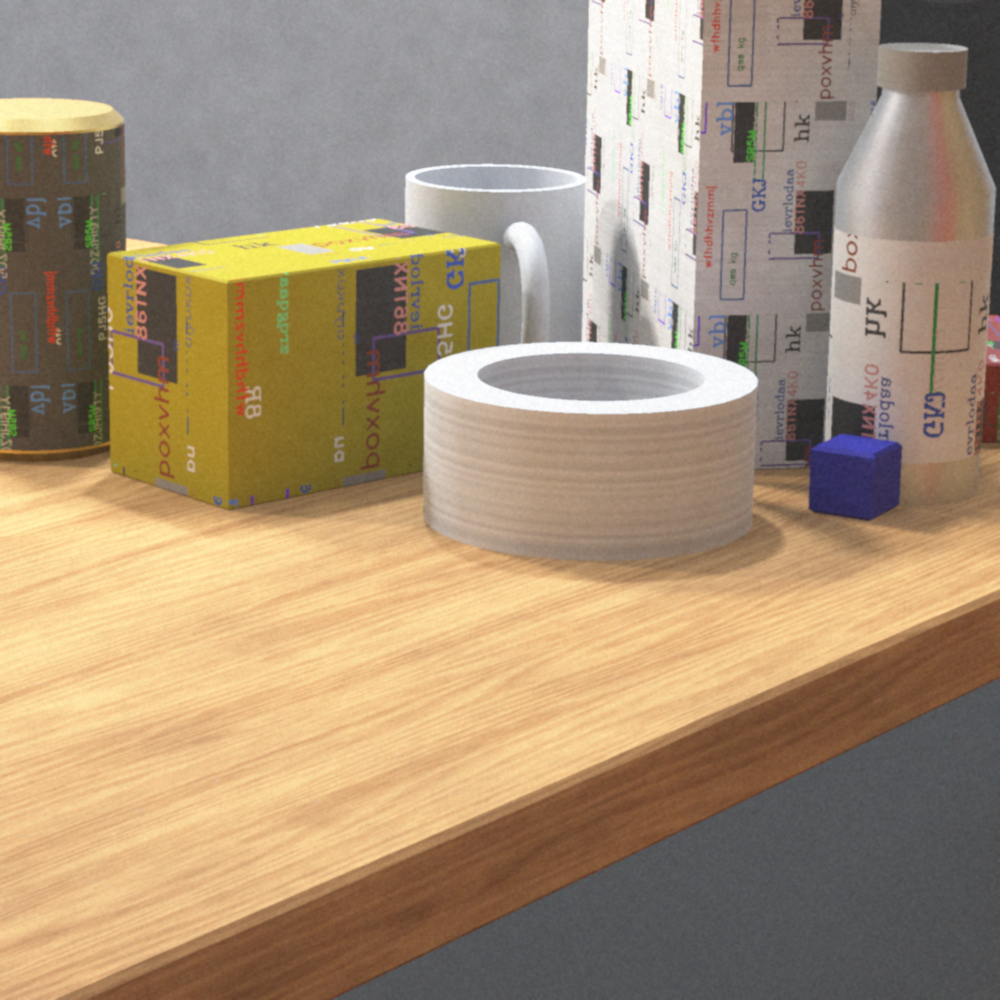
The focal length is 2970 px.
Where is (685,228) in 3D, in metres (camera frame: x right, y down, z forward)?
(0.065, -0.096, 1.049)

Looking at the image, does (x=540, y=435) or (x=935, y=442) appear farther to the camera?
(x=935, y=442)

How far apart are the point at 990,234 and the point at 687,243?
0.107 metres

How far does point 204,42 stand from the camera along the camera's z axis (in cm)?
485.9

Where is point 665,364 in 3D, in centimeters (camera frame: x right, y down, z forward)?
(5.6, -4.6, 101.3)

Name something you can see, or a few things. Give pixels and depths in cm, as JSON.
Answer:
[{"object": "bottle", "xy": [914, 277], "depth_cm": 99.8}]

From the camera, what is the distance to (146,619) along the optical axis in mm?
875

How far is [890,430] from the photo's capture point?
3.323ft

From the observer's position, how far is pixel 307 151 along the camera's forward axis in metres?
4.859

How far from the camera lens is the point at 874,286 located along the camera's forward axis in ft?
3.293

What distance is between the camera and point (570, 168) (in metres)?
4.754

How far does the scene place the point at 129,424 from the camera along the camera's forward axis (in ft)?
3.383

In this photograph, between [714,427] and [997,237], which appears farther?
[997,237]

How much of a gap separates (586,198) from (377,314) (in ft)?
0.641

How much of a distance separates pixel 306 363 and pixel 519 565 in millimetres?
119

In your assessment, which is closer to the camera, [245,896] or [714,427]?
[245,896]

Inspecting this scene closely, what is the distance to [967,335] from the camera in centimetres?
100.9

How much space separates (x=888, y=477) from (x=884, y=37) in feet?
11.149
